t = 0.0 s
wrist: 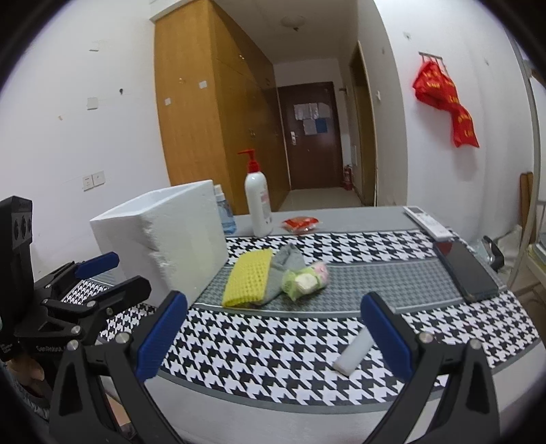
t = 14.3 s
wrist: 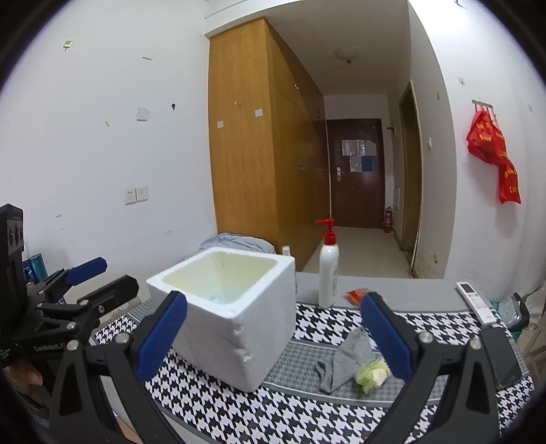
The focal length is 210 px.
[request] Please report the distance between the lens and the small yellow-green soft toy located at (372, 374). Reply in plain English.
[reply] The small yellow-green soft toy located at (372, 374) sits about 21.3 centimeters away.
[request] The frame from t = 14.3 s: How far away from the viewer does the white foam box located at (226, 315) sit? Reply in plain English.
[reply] 20.3 centimeters.
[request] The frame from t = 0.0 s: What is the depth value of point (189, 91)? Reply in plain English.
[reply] It's roughly 126.6 centimeters from the lens.
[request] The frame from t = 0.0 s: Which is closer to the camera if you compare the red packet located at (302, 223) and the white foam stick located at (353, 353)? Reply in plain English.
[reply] Should be the white foam stick.
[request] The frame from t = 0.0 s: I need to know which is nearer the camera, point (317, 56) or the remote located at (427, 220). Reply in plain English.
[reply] The nearer one is the remote located at (427, 220).
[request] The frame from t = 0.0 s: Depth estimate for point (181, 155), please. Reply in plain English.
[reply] 152.1 centimeters, roughly.
